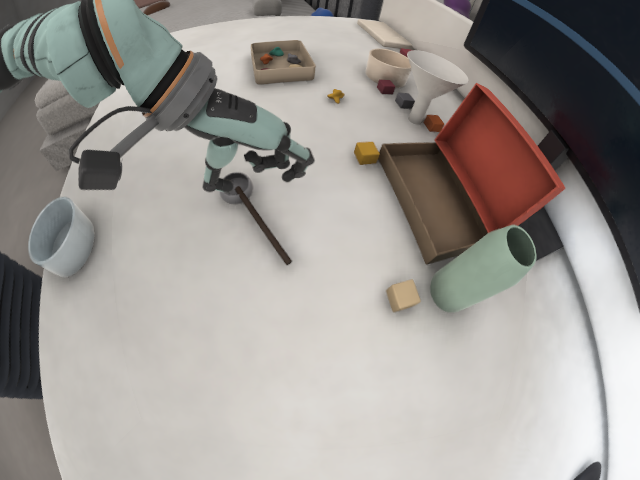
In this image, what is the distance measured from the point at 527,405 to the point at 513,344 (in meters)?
0.096

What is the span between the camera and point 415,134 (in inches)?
16.74

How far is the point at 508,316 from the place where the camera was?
0.949 feet

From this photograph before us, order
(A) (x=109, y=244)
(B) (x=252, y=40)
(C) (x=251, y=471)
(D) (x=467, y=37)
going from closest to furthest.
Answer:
(C) (x=251, y=471), (A) (x=109, y=244), (D) (x=467, y=37), (B) (x=252, y=40)

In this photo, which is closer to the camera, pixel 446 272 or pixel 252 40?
pixel 446 272

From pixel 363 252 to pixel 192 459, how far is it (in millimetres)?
306

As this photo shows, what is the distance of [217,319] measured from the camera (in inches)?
10.11

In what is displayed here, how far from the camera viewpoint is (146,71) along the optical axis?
0.112 metres

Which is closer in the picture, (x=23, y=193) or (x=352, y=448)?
(x=352, y=448)

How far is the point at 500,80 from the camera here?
1.276 ft

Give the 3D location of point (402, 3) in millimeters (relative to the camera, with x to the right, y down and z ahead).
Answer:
(260, -745, 569)

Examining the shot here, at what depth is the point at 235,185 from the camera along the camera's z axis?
1.089 feet

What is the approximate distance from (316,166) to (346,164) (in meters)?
0.044

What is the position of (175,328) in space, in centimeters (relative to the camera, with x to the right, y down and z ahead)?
(-15.6, 9.5, 24.5)

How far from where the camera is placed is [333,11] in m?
1.260

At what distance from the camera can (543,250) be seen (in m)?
0.329

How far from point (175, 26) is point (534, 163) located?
1707 mm

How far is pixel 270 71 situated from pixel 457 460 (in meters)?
0.667

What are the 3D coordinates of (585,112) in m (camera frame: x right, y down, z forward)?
(0.384, -0.185, 0.211)

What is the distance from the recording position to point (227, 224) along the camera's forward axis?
308 millimetres

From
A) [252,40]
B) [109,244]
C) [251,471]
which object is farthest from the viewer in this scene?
[252,40]

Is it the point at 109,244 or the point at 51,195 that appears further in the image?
the point at 51,195

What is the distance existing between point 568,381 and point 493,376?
0.620 ft
